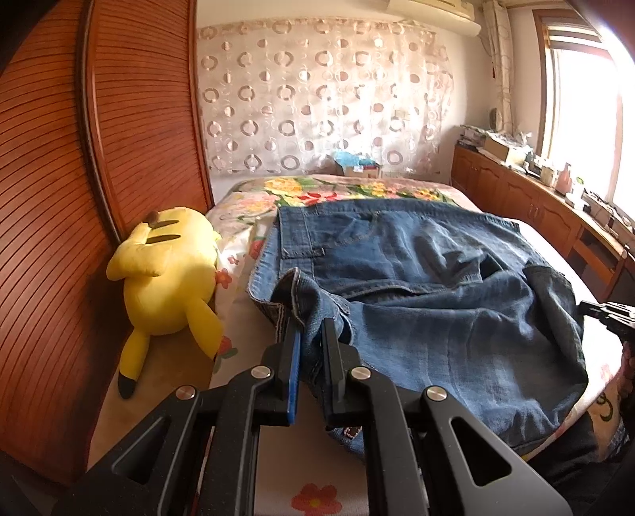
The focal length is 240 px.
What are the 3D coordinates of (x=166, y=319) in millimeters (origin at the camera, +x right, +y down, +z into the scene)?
(-279, 98, 409)

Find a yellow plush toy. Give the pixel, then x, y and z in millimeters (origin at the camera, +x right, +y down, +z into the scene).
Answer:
[167, 274], at (-270, 12, 406)

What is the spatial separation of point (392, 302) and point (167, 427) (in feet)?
0.716

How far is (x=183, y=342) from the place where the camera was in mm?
456

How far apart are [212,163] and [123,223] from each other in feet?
5.262

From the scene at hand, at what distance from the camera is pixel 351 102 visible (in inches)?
65.19

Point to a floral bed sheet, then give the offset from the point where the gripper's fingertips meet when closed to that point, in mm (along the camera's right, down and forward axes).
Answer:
(246,210), offset (-267, -271, 846)

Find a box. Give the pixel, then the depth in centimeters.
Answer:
(357, 170), 179.1 centimeters

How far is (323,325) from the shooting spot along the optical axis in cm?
11.1

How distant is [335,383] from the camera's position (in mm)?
72

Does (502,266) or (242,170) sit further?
(242,170)

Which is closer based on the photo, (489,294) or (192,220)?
(489,294)

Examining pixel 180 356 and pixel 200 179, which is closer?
pixel 180 356

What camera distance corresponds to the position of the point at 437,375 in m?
0.167

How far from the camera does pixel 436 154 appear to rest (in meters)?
1.879

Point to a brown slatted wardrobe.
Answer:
(79, 179)

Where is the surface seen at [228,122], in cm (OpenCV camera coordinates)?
(-68.2, -119.5, 169.1)

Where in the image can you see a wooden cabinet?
[532,206]

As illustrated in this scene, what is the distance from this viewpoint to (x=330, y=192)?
4.022 ft

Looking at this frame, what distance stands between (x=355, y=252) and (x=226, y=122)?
195.0 cm

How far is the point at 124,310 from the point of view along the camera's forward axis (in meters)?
0.553

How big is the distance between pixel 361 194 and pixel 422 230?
897mm
